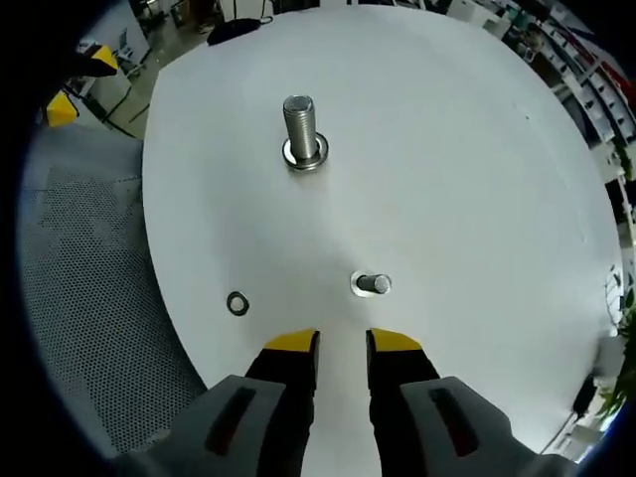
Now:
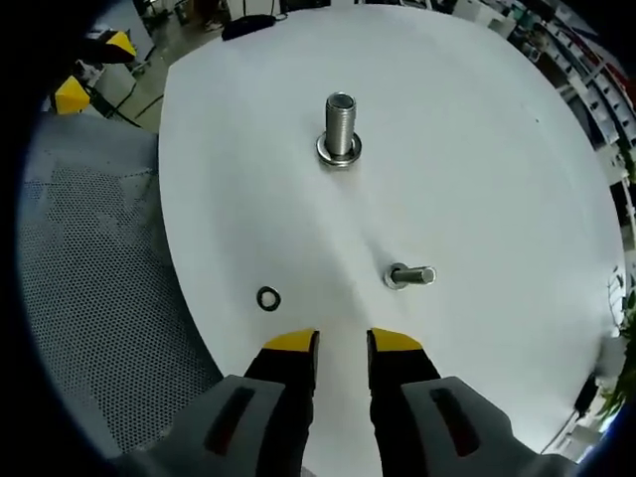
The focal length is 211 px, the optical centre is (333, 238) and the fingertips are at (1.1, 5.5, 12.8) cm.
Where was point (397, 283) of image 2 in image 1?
[364, 290]
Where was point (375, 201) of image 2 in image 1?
[343, 204]
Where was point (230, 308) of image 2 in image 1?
[204, 312]
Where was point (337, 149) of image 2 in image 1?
[301, 153]
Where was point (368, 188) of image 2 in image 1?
[338, 191]
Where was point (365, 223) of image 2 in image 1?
[333, 227]
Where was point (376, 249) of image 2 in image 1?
[343, 256]
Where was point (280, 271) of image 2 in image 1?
[250, 275]
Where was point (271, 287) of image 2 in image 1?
[240, 292]
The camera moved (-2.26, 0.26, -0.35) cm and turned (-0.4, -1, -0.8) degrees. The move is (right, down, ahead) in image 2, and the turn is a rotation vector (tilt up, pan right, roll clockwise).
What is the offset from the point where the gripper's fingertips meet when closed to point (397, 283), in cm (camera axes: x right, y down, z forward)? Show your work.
In image 1: (364, 290)
Lens distortion: small
Without the rotation = (364, 290) rotated by (0.4, 1, 0.8) degrees = (367, 289)
Shift in x = 367 - 397 = -30 px
Pixels from centre = 367 - 333 = 34 px
Depth = (focal length · move right - pixels from centre · move ahead) / shift = (211 · (-2.26) - 34 · (-0.35)) / (-30) = (-476.86 - (-11.9)) / (-30) = -464.96 / (-30) = 15.5 cm
Right of the camera ≈ 4.9 cm
Down from the camera ≈ 3.5 cm
Offset = (right, down, depth) - fingertips = (4.9, 3.5, 15.5) - (1.1, 5.5, 12.8) = (3.8, -2.0, 2.7) cm
Between the fingers? no
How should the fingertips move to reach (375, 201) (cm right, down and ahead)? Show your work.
In image 1: (343, 204)
Lens distortion: small
Without the rotation = (343, 204) rotated by (0.4, 1, 0.8) degrees = (347, 203)
Shift in x = 347 - 375 = -28 px
Pixels from centre = 347 - 333 = 14 px
Depth = (focal length · move right - pixels from centre · move ahead) / shift = (211 · (-2.26) - 14 · (-0.35)) / (-28) = (-476.86 - (-4.9)) / (-28) = -471.96 / (-28) = 16.9 cm
Right of the camera = (x - centre x) · depth / focal length = (375 - 333) · 16.9 / 211 = 3.4 cm
Down from the camera = (y - centre y) · depth / focal length = (201 - 238) · 16.9 / 211 = -3.0 cm
Offset = (right, down, depth) - fingertips = (3.4, -3.0, 16.9) - (1.1, 5.5, 12.8) = (2.3, -8.5, 4.1) cm
Between the fingers? no
